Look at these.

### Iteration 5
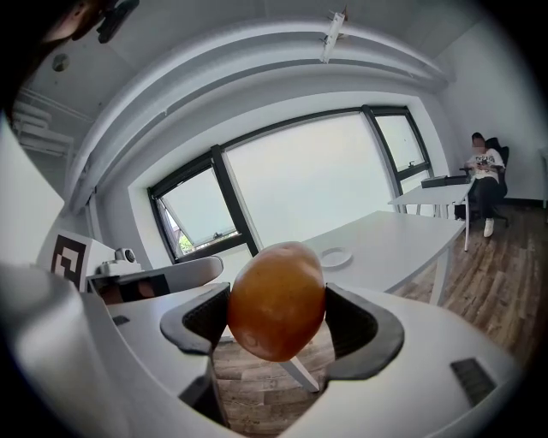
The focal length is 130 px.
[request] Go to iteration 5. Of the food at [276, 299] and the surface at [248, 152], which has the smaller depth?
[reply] Looks like the food at [276, 299].

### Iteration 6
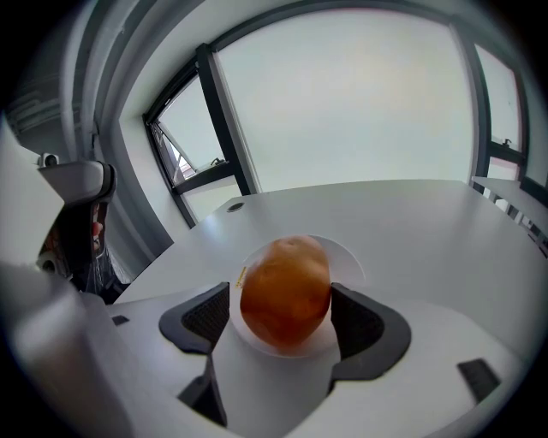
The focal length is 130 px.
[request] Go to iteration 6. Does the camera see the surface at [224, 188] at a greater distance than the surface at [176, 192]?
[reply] nope
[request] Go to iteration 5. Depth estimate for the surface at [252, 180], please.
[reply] Depth: 1.114 metres.
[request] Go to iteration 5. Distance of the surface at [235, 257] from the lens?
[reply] Somewhere near 1.194 metres.
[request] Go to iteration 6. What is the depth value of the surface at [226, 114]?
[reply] Its depth is about 0.593 metres.
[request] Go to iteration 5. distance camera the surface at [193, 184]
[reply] Close to 1.145 metres.
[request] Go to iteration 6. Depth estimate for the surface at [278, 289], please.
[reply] Depth: 0.066 metres.
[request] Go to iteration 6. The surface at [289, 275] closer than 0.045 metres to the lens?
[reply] nope
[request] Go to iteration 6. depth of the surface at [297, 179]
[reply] About 0.758 metres.
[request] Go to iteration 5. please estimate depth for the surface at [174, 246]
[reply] Depth: 1.140 metres.
